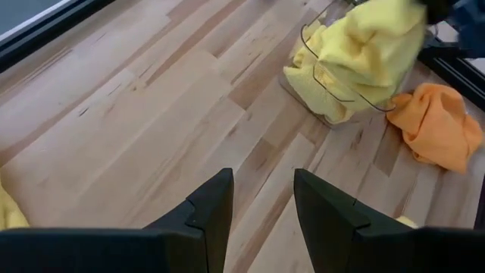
(1) What lateral correction lines the TCP up with the yellow towel near (366, 48)? Answer in m.
Solution: Right by 0.159m
(2) How far does the arm still need to advance before the fingertips are even with the yellow towel near (366, 48)? Answer in m.
Solution: 0.265m
(3) Vertically, in the tool's frame, how far is it from the tool tip's line to the yellow towel near (366, 48)? Answer in m.
Solution: Up by 0.058m
